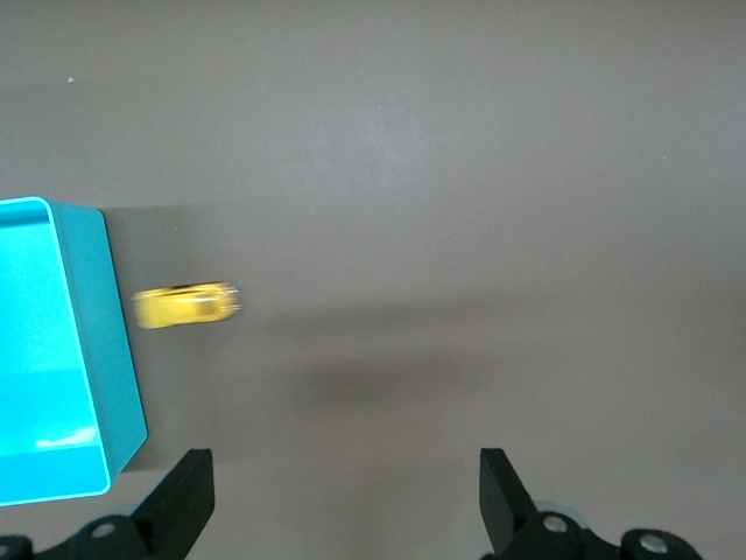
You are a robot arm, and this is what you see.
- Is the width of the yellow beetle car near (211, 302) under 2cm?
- no
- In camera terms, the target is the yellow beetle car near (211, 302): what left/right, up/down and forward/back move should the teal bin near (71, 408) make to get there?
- right 19.0cm, up 13.7cm, back 2.5cm
